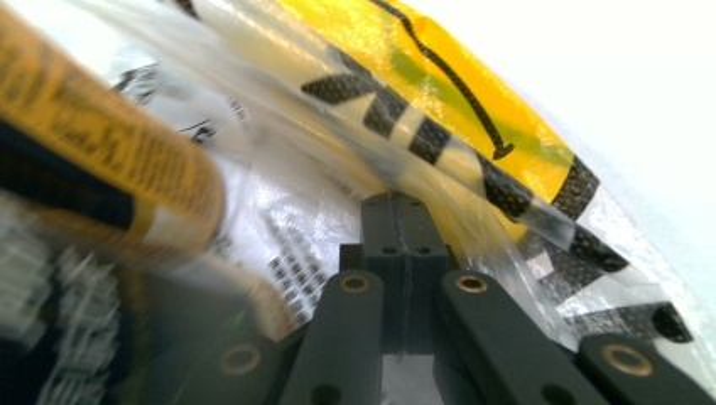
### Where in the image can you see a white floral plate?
no white floral plate visible

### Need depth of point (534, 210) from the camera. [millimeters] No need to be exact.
about 106 millimetres

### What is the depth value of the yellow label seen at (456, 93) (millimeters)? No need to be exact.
about 144 millimetres

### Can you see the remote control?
no

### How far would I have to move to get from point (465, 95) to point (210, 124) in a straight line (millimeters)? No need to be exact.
about 106 millimetres

